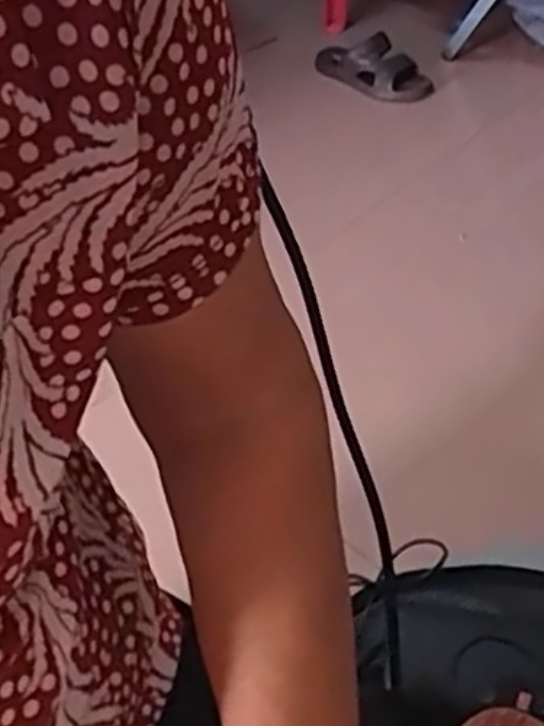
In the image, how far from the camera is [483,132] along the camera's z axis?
1.978 metres

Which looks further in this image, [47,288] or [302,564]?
[302,564]

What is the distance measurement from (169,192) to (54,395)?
67 mm

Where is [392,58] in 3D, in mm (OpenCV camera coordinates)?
(244, -617, 1790)

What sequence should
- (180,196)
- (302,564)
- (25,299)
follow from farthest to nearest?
(302,564) → (180,196) → (25,299)

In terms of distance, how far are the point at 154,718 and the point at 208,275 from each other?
0.689ft

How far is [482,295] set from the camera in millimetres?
2016

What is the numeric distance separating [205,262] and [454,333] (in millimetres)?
1835

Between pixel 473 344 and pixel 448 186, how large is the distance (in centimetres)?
37.1

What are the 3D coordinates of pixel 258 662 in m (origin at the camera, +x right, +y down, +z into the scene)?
(-0.004, 0.108, 0.333)

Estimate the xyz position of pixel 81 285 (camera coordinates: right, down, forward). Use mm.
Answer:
(-50, -21, 244)

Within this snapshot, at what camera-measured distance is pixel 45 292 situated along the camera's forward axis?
24.4cm

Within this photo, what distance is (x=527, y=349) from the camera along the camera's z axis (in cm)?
195.4

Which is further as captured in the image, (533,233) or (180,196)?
(533,233)

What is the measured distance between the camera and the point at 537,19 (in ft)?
5.885

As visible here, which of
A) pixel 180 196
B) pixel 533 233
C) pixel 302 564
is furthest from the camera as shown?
pixel 533 233

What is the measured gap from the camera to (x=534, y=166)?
1904mm

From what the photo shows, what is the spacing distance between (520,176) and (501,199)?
0.222 ft

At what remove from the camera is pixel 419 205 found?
2100 mm

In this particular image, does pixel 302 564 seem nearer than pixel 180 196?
No

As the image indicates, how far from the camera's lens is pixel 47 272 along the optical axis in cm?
24.1

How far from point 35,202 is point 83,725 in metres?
0.200

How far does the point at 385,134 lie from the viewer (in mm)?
2116
